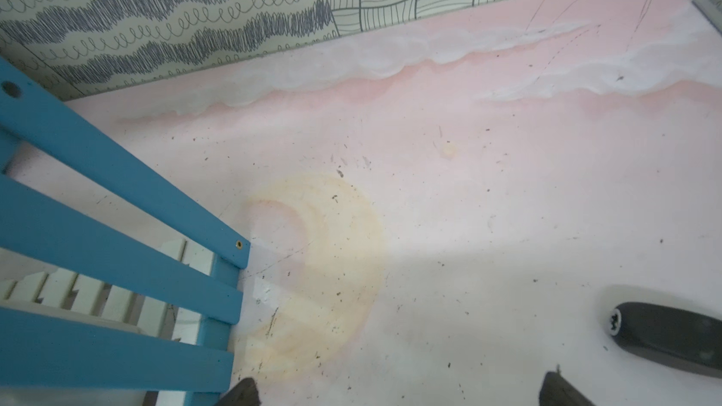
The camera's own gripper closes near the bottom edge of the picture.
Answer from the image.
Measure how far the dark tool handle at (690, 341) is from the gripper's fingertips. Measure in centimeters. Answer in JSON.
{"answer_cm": 13.4}
